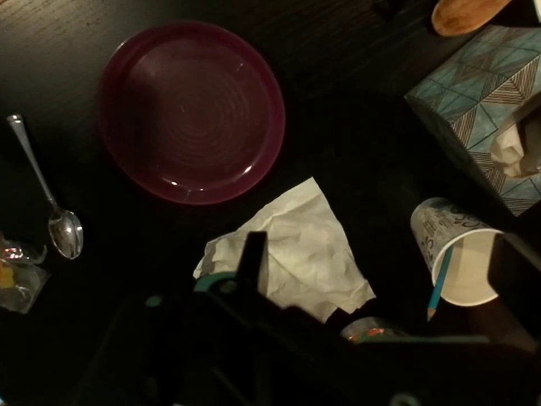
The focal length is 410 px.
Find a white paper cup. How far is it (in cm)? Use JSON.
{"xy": [445, 227], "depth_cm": 42.0}
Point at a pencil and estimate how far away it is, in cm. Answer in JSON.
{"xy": [447, 252], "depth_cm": 43.4}
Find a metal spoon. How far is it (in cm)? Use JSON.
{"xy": [64, 224], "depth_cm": 45.9}
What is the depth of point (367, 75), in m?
0.43
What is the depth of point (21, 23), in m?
0.39
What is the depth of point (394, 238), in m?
0.51
